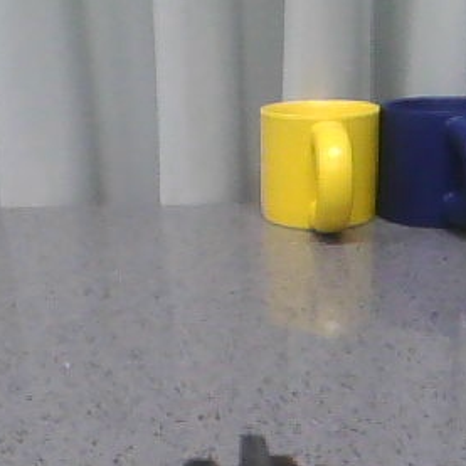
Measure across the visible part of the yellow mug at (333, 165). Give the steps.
Actual size ≈ 8.3 cm
Endpoints: (261, 165), (375, 165)
Apparent size = 375 - 261 = 114 px
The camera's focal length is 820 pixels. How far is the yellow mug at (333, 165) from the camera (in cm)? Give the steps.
Depth = focal length × actual size / apparent size = 820 × 8.3 / 114 = 59.7 cm
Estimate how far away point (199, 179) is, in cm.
68.2
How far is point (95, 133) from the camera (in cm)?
68.6
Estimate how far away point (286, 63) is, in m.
0.638
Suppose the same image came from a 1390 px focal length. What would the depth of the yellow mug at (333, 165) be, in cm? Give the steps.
Depth = focal length × actual size / apparent size = 1390 × 8.3 / 114 = 101.2 cm
